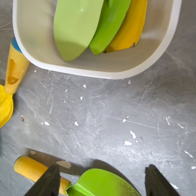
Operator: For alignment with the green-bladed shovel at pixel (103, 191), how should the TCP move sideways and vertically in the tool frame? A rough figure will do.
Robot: Right: 7 mm, then down: 105 mm
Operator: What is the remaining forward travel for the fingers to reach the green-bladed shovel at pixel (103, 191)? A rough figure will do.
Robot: 49 mm
